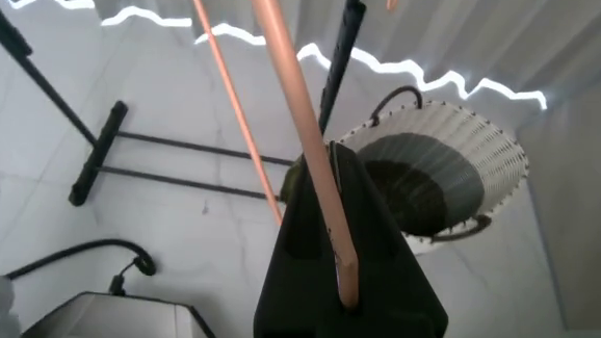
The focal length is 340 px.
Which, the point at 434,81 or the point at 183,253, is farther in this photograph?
the point at 434,81

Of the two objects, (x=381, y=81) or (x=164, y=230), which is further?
(x=381, y=81)

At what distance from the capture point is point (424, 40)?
1362mm

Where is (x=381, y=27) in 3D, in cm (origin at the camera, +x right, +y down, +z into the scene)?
(32.1, -56.3, 132.7)

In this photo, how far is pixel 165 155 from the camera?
3.981 feet

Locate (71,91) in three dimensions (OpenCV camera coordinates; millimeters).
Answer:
(-891, -303, 1284)

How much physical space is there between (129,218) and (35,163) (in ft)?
1.34

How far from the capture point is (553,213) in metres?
1.20

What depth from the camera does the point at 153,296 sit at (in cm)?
101.5

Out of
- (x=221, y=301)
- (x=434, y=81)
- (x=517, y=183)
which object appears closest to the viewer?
(x=517, y=183)

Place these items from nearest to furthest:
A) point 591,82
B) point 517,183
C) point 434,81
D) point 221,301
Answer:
point 517,183
point 221,301
point 591,82
point 434,81

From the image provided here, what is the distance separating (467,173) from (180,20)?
4.214 feet

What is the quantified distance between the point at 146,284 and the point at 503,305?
115.1 centimetres

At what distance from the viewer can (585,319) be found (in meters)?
1.03

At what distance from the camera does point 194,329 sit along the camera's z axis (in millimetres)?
761

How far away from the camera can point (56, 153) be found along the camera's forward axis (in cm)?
117.8

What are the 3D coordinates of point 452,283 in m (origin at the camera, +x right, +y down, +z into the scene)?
(0.507, 0.381, 1.119)

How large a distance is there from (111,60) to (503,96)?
5.580ft

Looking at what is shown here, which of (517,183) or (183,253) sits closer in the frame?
(517,183)

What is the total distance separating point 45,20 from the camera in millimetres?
1397

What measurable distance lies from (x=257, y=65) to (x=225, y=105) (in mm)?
248

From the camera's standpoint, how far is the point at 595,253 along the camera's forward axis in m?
1.04

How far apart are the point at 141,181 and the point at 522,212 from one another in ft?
4.59
